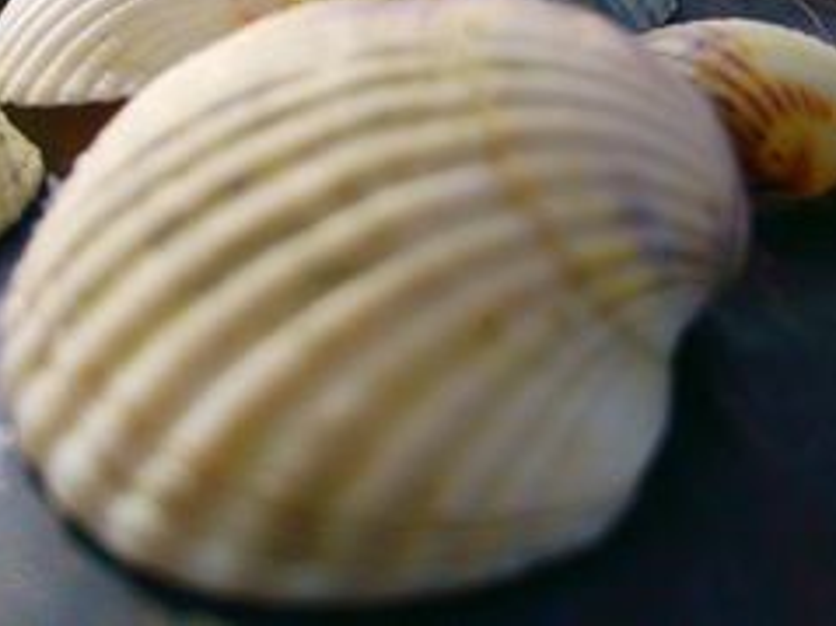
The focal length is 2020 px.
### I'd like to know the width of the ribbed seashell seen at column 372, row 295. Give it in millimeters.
I'd estimate 29 millimeters.

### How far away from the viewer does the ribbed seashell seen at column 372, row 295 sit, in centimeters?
Looks like 7.5 centimeters.

